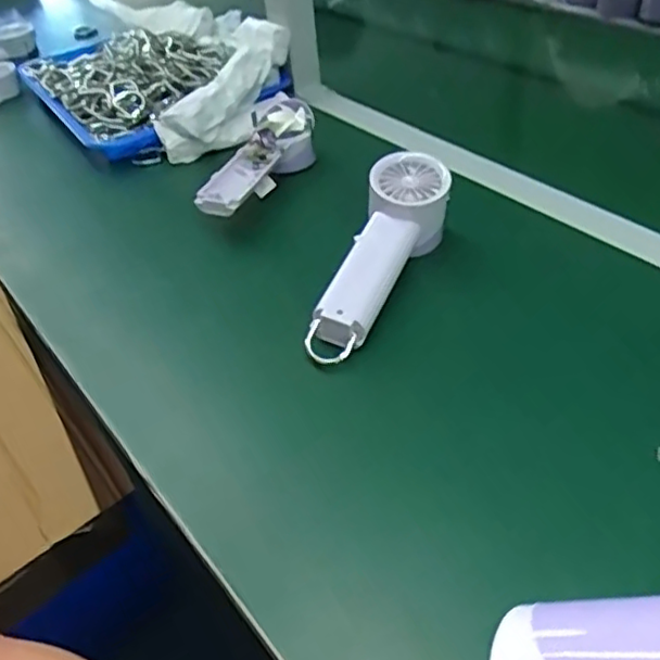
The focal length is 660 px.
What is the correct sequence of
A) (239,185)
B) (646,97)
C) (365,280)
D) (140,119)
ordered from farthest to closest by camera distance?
(646,97) > (140,119) > (239,185) > (365,280)

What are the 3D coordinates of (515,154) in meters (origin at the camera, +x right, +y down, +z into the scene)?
(0.314, -0.297, 1.126)

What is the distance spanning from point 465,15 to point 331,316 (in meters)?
0.846

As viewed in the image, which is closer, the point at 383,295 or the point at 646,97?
the point at 383,295

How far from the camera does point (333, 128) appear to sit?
2.290ft

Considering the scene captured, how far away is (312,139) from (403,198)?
0.631 ft

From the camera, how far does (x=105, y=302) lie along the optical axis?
2.410 ft

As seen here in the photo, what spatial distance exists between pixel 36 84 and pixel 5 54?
196 millimetres

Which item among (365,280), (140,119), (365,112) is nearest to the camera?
(365,280)

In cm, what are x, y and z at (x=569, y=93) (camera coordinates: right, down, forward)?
(38.5, -38.0, 106.8)

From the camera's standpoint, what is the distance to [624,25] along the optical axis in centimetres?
92.7

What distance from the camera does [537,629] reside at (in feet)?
0.624

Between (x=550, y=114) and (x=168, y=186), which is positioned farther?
(x=550, y=114)

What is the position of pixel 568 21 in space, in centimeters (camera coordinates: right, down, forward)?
(36.1, -46.8, 100.5)

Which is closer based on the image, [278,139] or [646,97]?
[278,139]

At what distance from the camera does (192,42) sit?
82.9 cm

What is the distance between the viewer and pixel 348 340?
0.465 meters

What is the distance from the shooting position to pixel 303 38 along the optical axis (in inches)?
29.91

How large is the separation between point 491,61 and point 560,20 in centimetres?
14.7

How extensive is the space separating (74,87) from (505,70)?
69.8 centimetres

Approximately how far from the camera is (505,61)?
43.89 inches

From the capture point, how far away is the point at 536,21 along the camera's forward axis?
3.386 feet

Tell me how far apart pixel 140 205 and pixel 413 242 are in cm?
33.5
